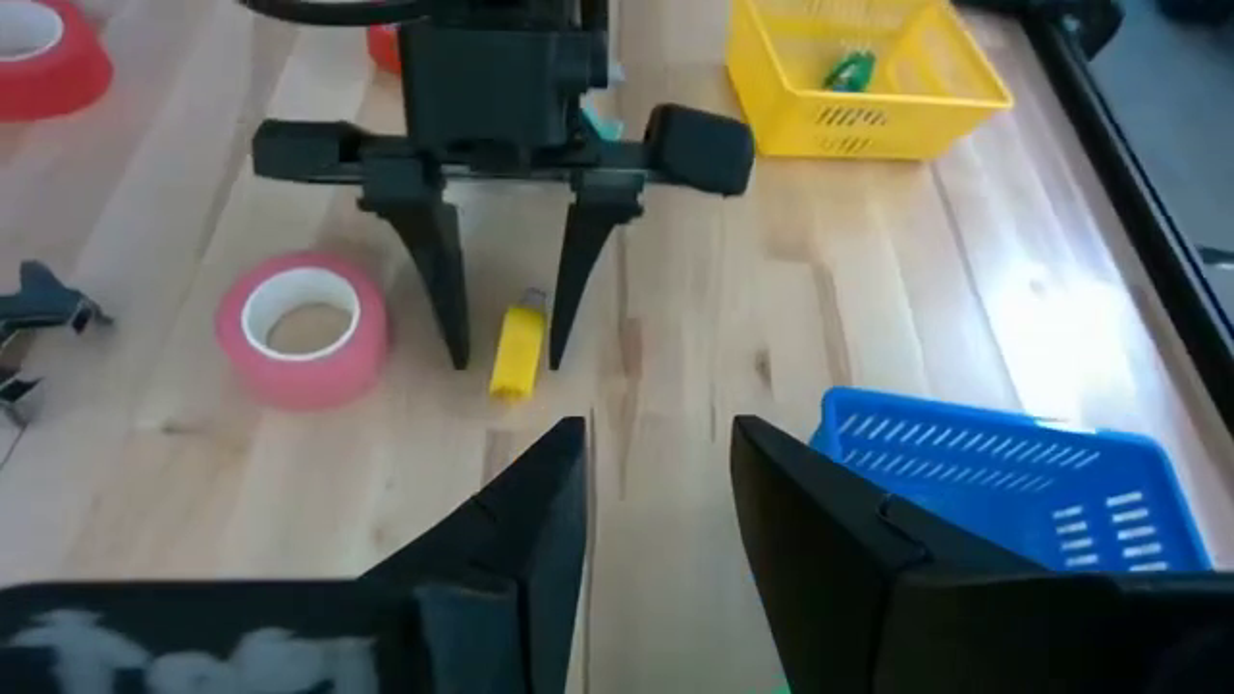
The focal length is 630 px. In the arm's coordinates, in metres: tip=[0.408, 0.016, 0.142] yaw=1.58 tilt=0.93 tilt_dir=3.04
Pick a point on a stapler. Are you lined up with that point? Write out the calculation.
Stapler: at (515, 351)
Spot straight below the gripper: (580, 606)
Error right in the picture: about -0.033 m
Error up in the picture: about 0.093 m
Picture right, in the arm's axes = (cos(yaw), sin(yaw)) = (cos(1.58), sin(1.58)) = (-0.009, 1.000)
Picture up, in the arm's axes = (-sin(yaw), cos(yaw)) = (-1.000, -0.009)
Move = error right * picture right + error up * picture up = -0.033 * (-0.009, 1.000) + 0.093 * (-1.000, -0.009) = (-0.093, -0.034) m
Target = tip + move = (0.408, 0.016) + (-0.093, -0.034) = (0.315, -0.018) m
Length of the move = sqrt((-0.093)^2 + (-0.034)^2) = 0.099 m
Lined up (within 0.02 m)? 0.099 >= 0.02, so no
